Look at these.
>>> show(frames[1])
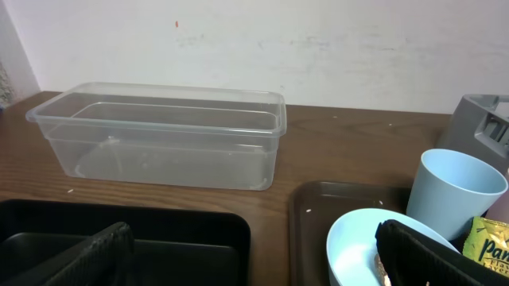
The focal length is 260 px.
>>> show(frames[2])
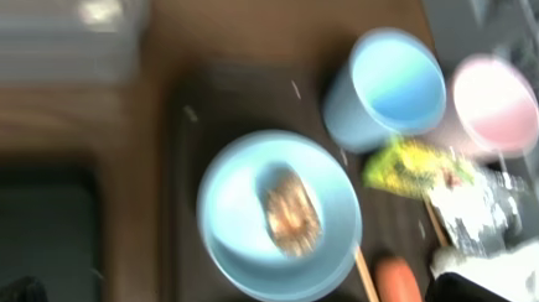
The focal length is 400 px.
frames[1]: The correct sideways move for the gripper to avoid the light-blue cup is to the left.
